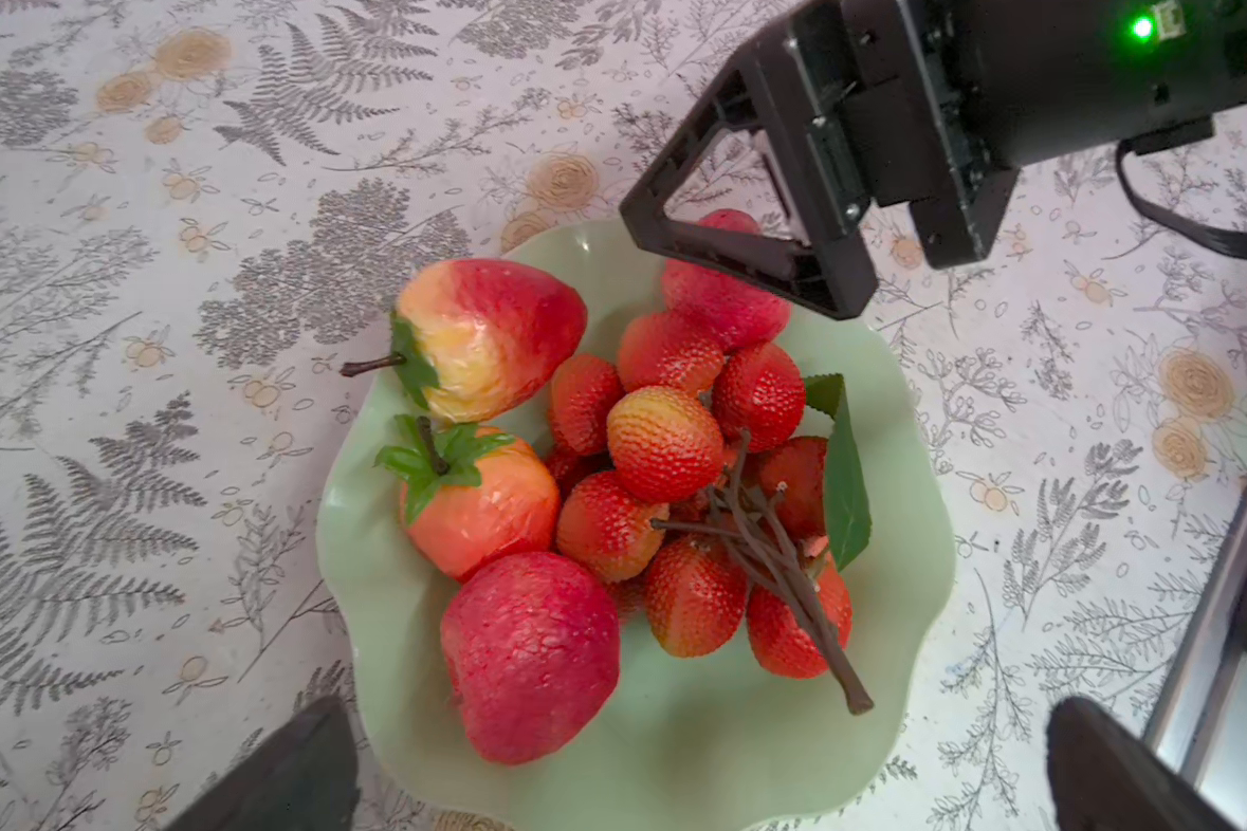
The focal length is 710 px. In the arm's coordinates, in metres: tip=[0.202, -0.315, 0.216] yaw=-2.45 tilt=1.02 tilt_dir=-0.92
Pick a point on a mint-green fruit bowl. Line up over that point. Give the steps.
Mint-green fruit bowl: pixel (901, 597)
Spot straight below the gripper: (672, 766)
Gap right in the image ≈ 0.079 m
Gap up in the image ≈ 0.047 m
Image right, in the arm's axes = (cos(yaw), sin(yaw)) = (cos(-2.45), sin(-2.45)) = (-0.770, -0.638)
Image up, in the arm's axes = (-sin(yaw), cos(yaw)) = (0.638, -0.770)
Move = gap right × image right + gap up × image up = 0.079 × (-0.770, -0.638) + 0.047 × (0.638, -0.770) = (-0.031, -0.087) m
Goal = tip + move = (0.202, -0.315) + (-0.031, -0.087) = (0.171, -0.402) m
Distance to move = √((-0.031)² + (-0.087)²) = 0.092 m
Lined up already (within 0.02 m)? 0.092 ≥ 0.02, so no
